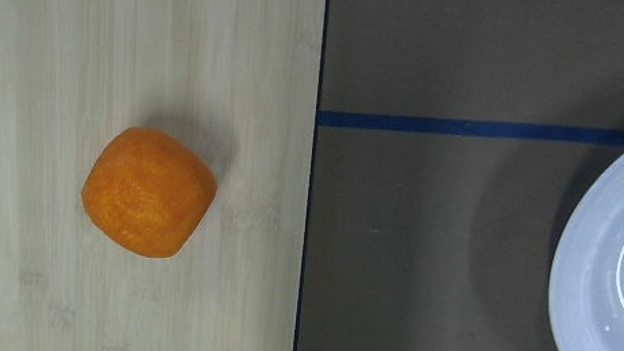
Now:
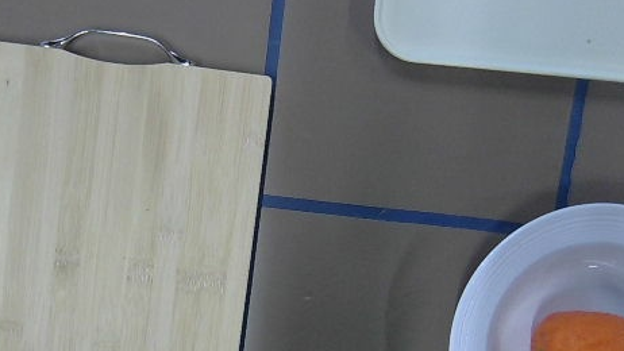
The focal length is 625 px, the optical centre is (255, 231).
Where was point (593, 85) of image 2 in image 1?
out of view
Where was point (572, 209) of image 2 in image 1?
out of view
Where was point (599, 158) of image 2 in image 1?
out of view
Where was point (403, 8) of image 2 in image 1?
out of view
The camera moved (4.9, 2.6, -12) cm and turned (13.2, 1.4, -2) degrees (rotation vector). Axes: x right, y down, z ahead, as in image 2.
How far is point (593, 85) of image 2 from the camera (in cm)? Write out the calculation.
Match in image 1: out of view, so can't triangulate
Depth ≈ 48.4 cm
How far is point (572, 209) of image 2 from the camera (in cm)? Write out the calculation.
Match in image 1: out of view, so can't triangulate
Depth ≈ 46.5 cm
